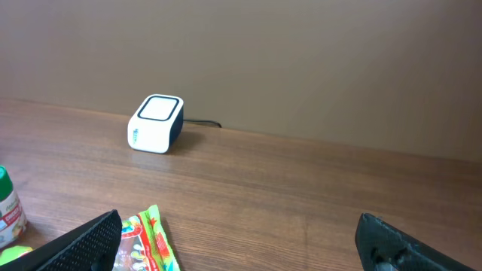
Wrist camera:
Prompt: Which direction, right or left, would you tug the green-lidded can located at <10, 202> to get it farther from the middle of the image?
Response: left

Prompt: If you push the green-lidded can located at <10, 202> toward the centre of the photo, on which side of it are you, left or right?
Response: left

